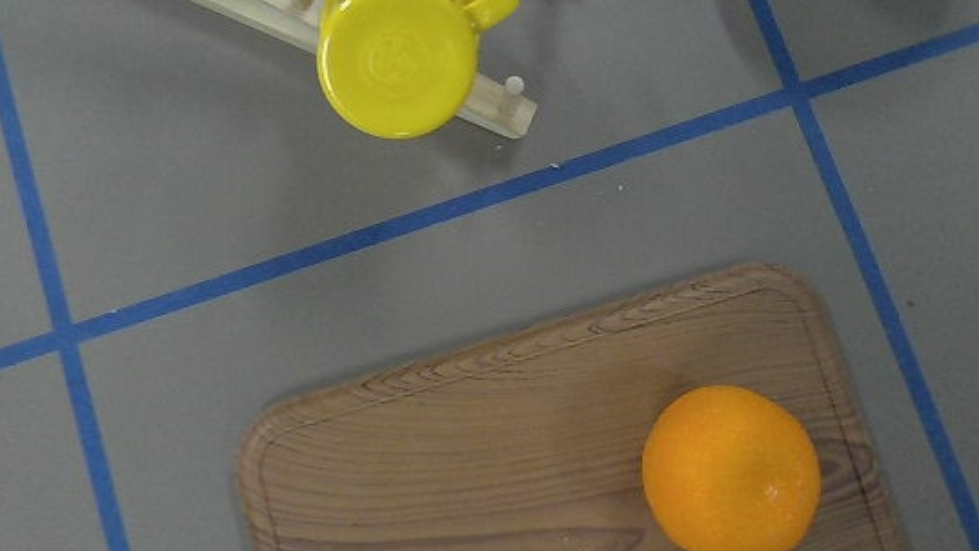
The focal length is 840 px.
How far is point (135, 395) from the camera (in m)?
0.425
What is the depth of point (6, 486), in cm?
41.7
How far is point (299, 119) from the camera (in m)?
0.448
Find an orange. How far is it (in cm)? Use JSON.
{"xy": [730, 477], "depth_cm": 35.3}
